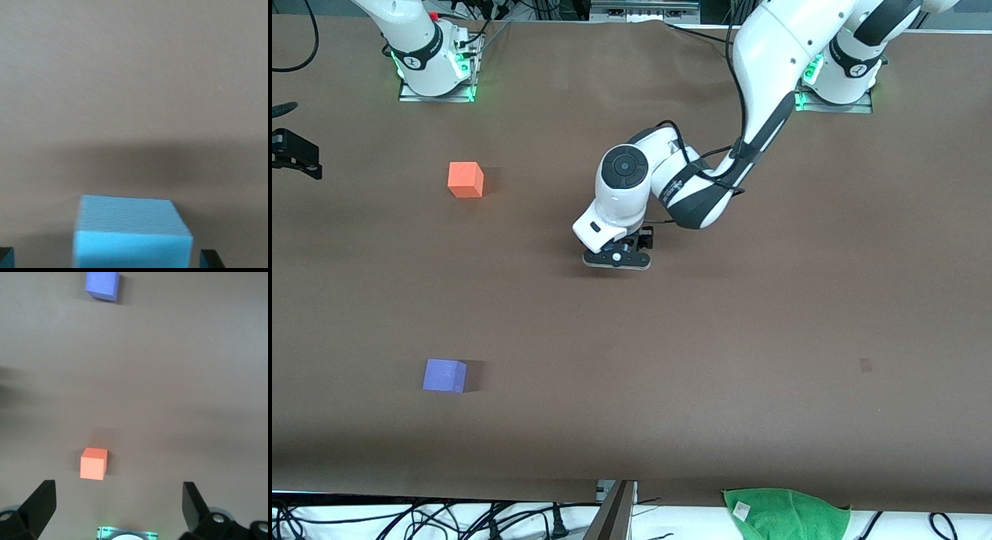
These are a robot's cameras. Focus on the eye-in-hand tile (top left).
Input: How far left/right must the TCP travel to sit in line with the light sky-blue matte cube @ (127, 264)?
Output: Right 1.0 cm.
